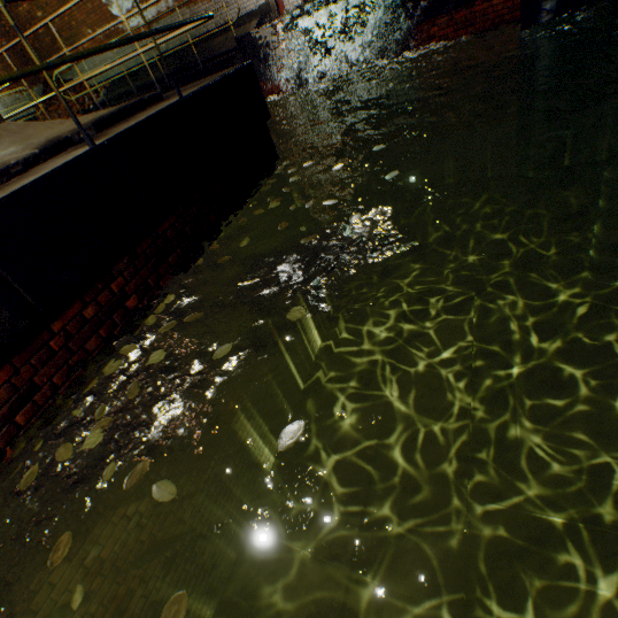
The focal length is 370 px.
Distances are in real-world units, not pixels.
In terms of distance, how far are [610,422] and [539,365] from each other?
118 cm

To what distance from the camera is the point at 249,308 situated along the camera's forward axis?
182 inches

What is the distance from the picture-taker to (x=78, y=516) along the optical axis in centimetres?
264

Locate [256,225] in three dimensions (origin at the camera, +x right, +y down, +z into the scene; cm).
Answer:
(-69, -109, 476)

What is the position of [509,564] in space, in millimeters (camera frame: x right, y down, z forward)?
(2274, 2915, 4333)

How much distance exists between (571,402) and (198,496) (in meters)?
5.40

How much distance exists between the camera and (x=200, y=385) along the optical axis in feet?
12.5

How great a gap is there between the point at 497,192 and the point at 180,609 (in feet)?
32.6

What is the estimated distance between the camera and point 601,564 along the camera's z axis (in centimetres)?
412

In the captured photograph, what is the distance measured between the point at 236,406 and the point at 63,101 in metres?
3.32

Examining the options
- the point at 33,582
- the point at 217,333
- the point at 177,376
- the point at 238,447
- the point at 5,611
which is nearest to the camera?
the point at 5,611

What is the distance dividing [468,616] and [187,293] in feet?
15.0

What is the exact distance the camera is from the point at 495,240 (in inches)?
333

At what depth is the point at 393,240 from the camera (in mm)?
9609

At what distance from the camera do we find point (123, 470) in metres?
2.98

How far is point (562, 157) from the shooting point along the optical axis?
745 centimetres

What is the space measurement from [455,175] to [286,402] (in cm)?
731

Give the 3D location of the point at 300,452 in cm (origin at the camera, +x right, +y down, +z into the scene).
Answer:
(-14, 207, 535)

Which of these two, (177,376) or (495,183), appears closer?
(177,376)

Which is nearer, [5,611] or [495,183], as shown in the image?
[5,611]

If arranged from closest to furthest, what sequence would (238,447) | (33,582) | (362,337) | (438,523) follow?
(33,582), (238,447), (438,523), (362,337)

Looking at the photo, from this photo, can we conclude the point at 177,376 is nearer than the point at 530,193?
Yes

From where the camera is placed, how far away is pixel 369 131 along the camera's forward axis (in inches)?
371
